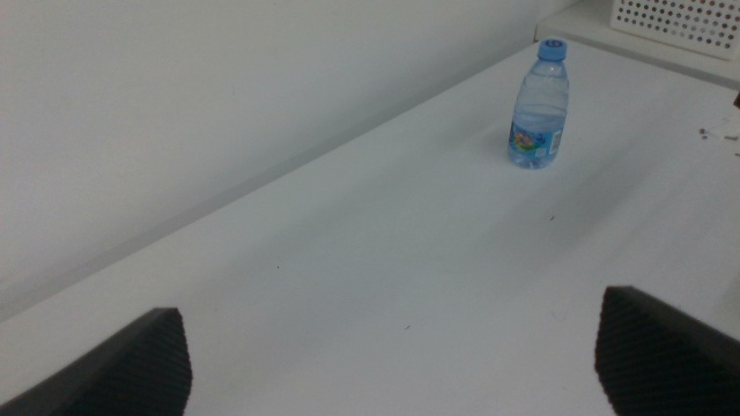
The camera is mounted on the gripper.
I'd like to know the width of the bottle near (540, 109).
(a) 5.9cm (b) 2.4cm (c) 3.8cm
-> a
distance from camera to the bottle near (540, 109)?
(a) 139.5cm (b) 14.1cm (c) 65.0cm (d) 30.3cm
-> c
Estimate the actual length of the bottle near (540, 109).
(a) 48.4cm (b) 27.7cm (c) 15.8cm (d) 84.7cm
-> c
